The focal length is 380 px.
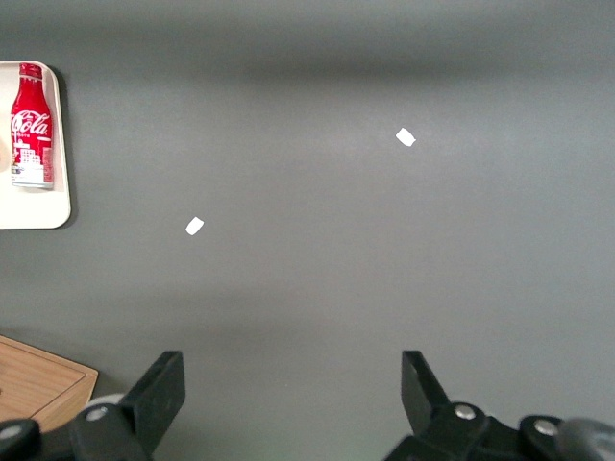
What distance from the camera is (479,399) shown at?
664 mm

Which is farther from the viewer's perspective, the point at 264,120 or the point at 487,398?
the point at 487,398

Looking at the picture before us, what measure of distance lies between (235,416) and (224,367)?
3.52 inches

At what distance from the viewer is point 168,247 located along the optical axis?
59.1cm

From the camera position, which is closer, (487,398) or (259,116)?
(259,116)

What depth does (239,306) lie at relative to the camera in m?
0.608

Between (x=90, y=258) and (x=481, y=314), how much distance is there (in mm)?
623

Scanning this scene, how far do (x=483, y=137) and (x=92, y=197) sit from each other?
596 millimetres

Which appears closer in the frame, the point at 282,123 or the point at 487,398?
the point at 282,123

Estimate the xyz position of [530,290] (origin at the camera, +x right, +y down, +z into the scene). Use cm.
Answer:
(34.7, 10.0, 61.2)

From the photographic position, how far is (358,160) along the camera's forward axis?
57.7 centimetres

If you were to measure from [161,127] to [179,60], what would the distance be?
9.8 cm

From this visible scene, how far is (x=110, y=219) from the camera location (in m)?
0.585

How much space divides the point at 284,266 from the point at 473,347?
1.098 ft

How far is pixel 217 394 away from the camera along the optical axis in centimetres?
63.1

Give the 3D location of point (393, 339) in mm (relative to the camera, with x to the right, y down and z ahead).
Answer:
(131, 183, 625)

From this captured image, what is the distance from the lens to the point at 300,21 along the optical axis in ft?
1.803

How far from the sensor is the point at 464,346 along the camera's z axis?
2.050ft

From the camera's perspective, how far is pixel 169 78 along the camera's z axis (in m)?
0.558

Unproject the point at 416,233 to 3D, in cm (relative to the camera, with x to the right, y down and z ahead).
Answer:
(16.1, 1.0, 59.4)

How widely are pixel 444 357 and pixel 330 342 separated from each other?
0.190m
